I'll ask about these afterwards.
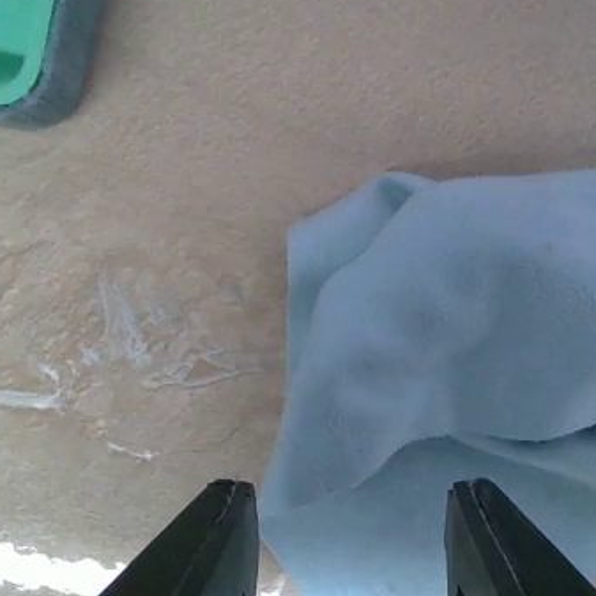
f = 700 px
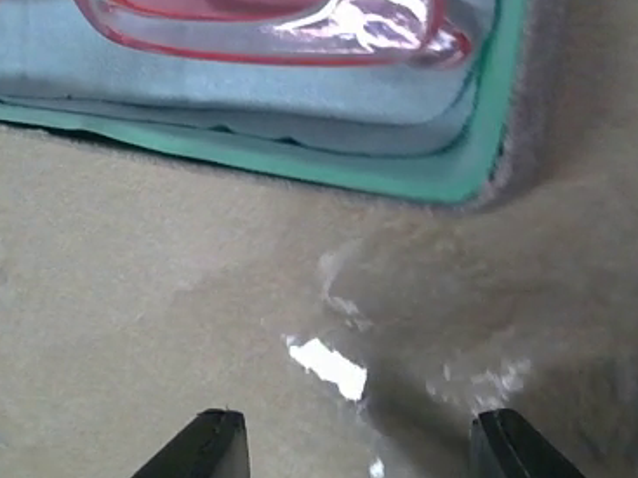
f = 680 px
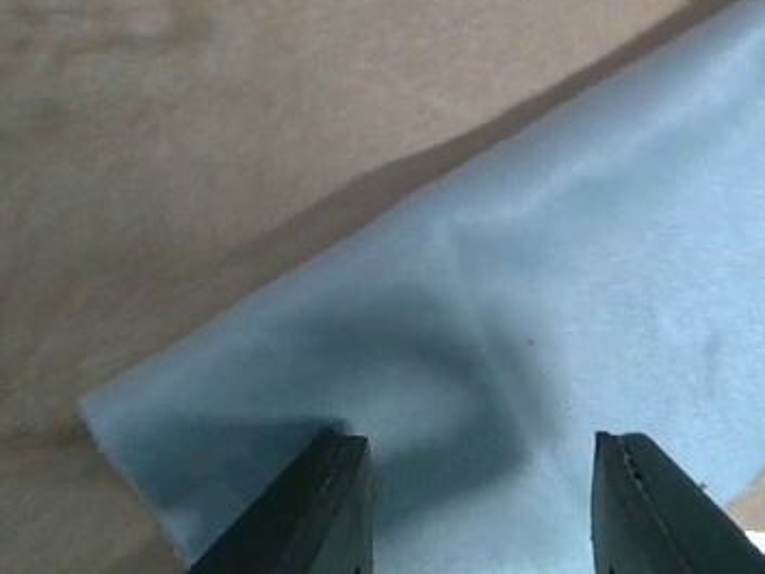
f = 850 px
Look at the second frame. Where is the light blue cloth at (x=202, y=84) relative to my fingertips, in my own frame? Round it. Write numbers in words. left three centimetres / up four centimetres / forward four centimetres
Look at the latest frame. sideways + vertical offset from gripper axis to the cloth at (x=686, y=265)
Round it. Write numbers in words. right three centimetres / up one centimetre
